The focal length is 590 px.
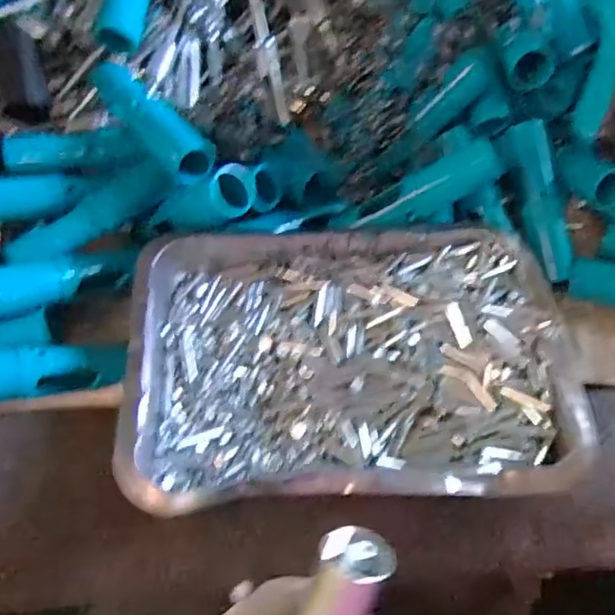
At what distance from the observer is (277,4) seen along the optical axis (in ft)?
1.653

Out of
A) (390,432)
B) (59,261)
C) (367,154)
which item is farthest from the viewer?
(367,154)

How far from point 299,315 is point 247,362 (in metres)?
0.046

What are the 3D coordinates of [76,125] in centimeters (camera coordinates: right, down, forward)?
(-17.8, -14.0, 45.0)

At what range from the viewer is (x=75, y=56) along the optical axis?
0.473 metres

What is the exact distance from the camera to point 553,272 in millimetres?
422

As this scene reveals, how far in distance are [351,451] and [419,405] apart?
49mm

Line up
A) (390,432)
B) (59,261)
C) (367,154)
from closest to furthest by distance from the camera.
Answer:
(390,432), (59,261), (367,154)

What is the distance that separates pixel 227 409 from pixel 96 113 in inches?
10.56

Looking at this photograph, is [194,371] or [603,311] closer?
[194,371]

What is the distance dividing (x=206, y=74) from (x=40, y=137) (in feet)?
0.474

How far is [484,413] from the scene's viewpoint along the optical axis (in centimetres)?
33.4

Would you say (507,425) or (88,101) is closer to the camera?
(507,425)

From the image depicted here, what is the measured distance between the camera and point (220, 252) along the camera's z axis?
393mm

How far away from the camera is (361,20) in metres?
0.486

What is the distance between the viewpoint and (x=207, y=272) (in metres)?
0.386

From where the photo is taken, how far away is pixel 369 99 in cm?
44.9

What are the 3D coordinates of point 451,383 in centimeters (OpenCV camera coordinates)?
(8.4, 4.4, 34.3)

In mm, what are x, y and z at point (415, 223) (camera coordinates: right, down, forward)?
(74, -58, 402)

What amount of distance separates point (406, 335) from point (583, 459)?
11.6cm

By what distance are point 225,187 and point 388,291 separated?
0.399 ft

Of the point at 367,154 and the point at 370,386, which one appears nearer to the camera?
the point at 370,386

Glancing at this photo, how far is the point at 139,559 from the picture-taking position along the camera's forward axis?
1.609 feet
